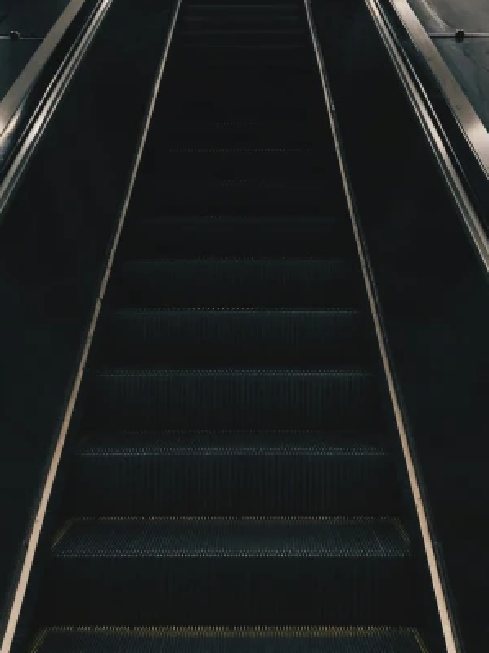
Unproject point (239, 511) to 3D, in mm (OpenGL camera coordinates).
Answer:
(-15, -560, -3029)

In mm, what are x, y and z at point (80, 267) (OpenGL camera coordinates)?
(-584, 211, -3470)

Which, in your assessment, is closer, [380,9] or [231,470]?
[231,470]

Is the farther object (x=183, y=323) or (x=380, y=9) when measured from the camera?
(x=380, y=9)

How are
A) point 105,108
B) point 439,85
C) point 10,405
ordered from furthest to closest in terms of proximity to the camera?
point 105,108 > point 439,85 > point 10,405

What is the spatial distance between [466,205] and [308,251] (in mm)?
1521

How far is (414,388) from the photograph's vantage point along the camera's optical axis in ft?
9.75

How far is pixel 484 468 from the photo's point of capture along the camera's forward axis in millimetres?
2291

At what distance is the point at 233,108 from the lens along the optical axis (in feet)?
18.3

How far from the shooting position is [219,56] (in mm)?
6118

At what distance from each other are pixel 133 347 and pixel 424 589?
1444 mm

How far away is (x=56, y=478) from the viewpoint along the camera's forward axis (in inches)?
114

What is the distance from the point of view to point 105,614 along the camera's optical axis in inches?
108

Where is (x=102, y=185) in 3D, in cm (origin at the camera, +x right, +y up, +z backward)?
(-59, 58, -398)

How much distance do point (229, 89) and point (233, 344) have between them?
2.65 m

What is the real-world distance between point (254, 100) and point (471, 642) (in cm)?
394

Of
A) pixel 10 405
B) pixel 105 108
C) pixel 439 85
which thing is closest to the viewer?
pixel 10 405

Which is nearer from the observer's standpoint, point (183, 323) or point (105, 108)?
point (183, 323)

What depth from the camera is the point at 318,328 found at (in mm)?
3585

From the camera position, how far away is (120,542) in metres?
2.80

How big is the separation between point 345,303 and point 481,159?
1.11 meters

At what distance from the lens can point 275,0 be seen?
7.36 meters

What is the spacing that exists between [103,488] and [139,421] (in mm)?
358
